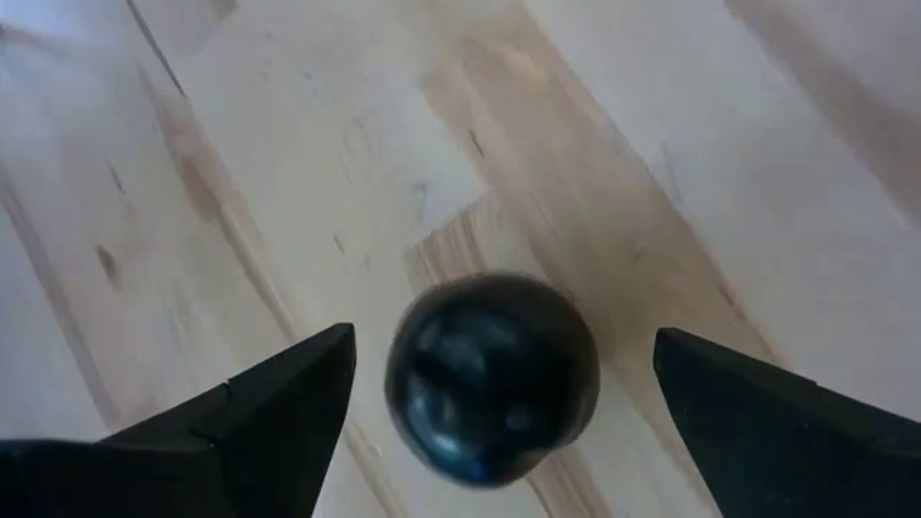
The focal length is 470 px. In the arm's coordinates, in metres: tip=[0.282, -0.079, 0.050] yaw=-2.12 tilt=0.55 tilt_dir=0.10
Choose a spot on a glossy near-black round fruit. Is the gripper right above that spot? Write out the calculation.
Glossy near-black round fruit: at (491, 383)
Where the gripper would land: (509, 343)
Error right in the image ≈ -0.004 m
Error up in the image ≈ -0.009 m
Image right, in the arm's axes = (cos(yaw), sin(yaw)) = (cos(-2.12), sin(-2.12)) = (-0.522, -0.853)
Image up, in the arm's axes = (-sin(yaw), cos(yaw)) = (0.853, -0.522)
Move = error right * image right + error up * image up = -0.004 * (-0.522, -0.853) + (-0.009) * (0.853, -0.522) = (-0.006, 0.008) m
New position = tip + move = (0.282, -0.079) + (-0.006, 0.008) = (0.276, -0.071) m
Distance to move = sqrt((-0.006)^2 + 0.008^2) = 0.010 m
Lined up (within 0.02 m)? 0.010 < 0.02, so yes
